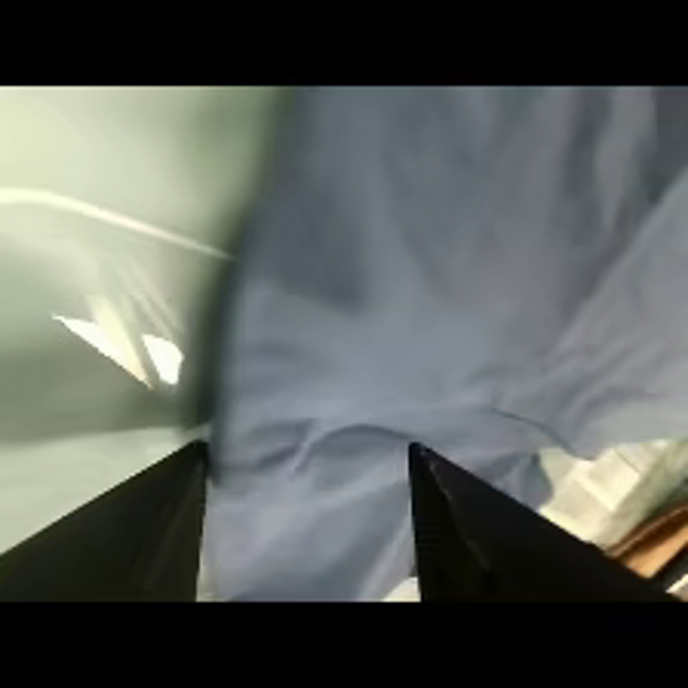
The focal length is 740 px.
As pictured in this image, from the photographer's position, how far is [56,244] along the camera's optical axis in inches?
4.58

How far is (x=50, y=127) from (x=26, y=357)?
0.043 metres

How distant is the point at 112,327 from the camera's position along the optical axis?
0.437 ft

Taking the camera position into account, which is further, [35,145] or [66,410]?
[66,410]

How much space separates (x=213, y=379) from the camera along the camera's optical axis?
15.7 centimetres

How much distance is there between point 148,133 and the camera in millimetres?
114

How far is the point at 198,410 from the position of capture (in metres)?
0.162

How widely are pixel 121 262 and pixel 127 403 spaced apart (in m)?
0.034

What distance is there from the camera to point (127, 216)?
12.1 cm

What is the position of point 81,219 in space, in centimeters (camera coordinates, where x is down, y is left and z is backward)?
(-2.2, 3.8, -11.6)

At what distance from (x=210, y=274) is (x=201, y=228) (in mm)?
11

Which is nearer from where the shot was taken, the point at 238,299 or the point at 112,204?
the point at 112,204

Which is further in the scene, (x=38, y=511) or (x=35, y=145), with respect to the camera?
(x=38, y=511)

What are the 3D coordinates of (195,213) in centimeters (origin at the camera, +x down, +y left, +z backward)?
(-2.5, 2.2, -12.8)

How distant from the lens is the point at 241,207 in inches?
5.25

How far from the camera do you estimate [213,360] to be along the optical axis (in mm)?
154

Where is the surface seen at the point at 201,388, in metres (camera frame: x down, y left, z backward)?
(0.007, 0.025, -0.157)

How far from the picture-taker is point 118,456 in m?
0.156

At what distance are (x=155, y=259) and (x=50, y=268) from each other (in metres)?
0.018
